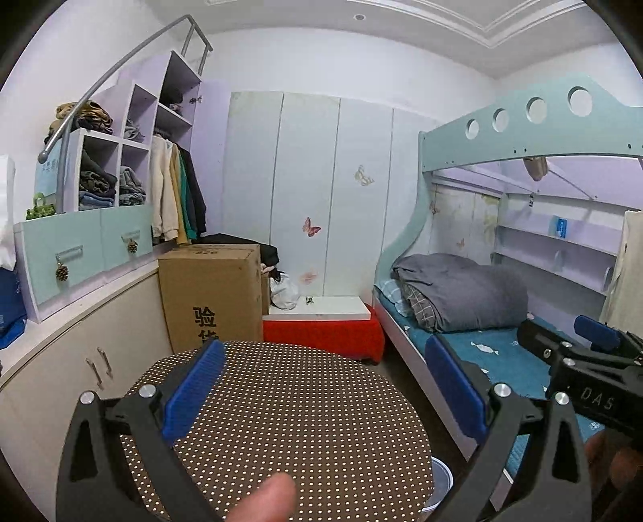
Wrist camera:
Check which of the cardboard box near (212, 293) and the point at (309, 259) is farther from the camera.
The point at (309, 259) is farther.
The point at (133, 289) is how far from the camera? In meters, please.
Maybe 0.765 m.
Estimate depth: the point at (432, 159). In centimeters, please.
Close to 143.5 cm.
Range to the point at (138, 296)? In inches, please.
31.4 in.
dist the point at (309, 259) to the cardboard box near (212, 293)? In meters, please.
About 0.852 m.
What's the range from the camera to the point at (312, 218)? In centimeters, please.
Roughly 165.9 cm.
